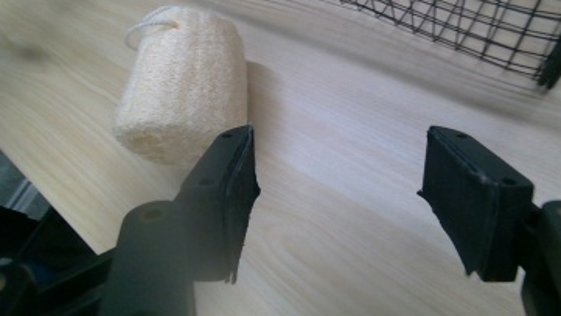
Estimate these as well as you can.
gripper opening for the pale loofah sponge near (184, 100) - 57 millimeters
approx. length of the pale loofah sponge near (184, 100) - 81 millimeters
